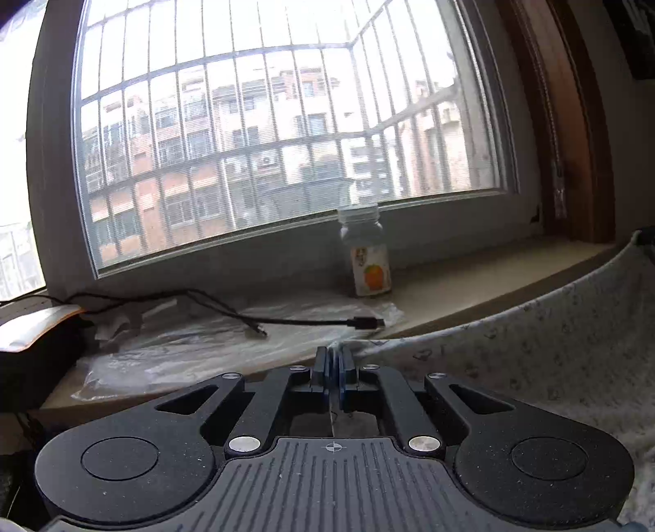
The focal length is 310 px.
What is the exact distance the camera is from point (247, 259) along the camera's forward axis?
0.999 feet

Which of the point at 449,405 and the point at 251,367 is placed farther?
the point at 251,367

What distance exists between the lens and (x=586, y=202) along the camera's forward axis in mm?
324

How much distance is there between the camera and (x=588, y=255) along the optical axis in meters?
0.294

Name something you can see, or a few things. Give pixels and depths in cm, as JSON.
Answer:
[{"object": "windowsill", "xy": [471, 287], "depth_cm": 27.3}]

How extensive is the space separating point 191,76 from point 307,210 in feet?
0.709

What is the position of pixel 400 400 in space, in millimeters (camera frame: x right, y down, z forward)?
(18, 33, 78)

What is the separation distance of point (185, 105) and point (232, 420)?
335mm

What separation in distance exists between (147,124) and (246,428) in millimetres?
344

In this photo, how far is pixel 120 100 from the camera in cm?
24.4

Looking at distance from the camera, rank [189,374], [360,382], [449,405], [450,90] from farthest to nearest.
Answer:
[450,90] → [189,374] → [360,382] → [449,405]

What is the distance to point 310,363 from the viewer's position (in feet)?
0.664

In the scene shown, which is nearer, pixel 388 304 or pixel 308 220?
pixel 388 304

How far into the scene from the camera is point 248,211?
1.054ft

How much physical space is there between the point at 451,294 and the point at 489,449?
0.225 meters

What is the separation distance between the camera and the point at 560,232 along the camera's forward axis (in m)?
0.386

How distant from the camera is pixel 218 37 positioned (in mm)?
263

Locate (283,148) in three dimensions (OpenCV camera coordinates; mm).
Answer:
(-58, -146, 317)
